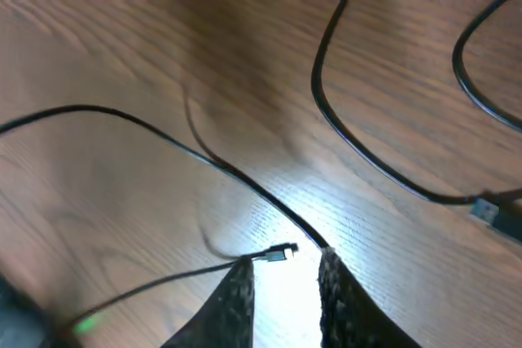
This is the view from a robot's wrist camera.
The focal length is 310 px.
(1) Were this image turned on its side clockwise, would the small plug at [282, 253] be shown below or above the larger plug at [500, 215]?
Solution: Above.
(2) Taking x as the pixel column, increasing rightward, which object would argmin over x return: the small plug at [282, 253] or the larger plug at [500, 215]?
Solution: The small plug.
